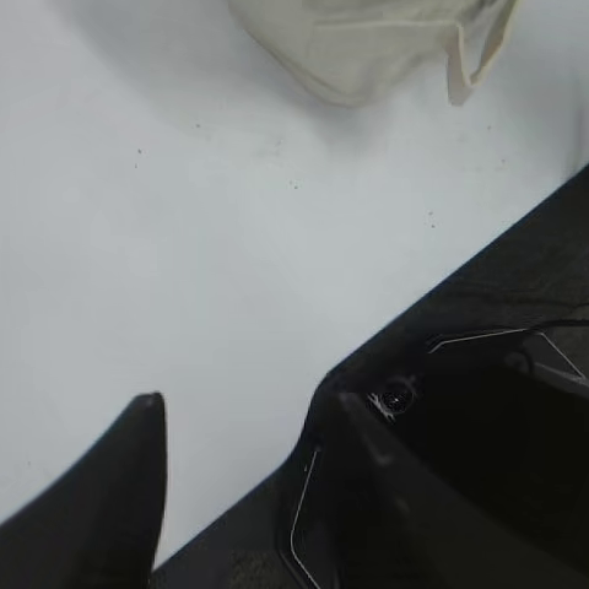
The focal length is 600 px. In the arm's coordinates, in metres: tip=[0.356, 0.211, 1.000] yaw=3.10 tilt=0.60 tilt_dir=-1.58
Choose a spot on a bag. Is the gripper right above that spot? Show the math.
Bag: at (349, 49)
Where the gripper would land: (242, 427)
Offset right in the picture ≈ 0.062 m
Offset up in the picture ≈ 0.221 m
Picture right, in the arm's axes = (cos(yaw), sin(yaw)) = (cos(3.10), sin(3.10)) = (-0.999, 0.042)
Picture up, in the arm's axes = (-sin(yaw), cos(yaw)) = (-0.042, -0.999)
Move = offset right × picture right + offset up × picture up = 0.062 × (-0.999, 0.042) + 0.221 × (-0.042, -0.999) = (-0.071, -0.218) m
New position = tip + move = (0.356, 0.211) + (-0.071, -0.218) = (0.285, -0.007) m
Distance to move = √((-0.071)² + (-0.218)²) = 0.229 m
Lined up (within 0.02 m)? 0.229 ≥ 0.02, so no
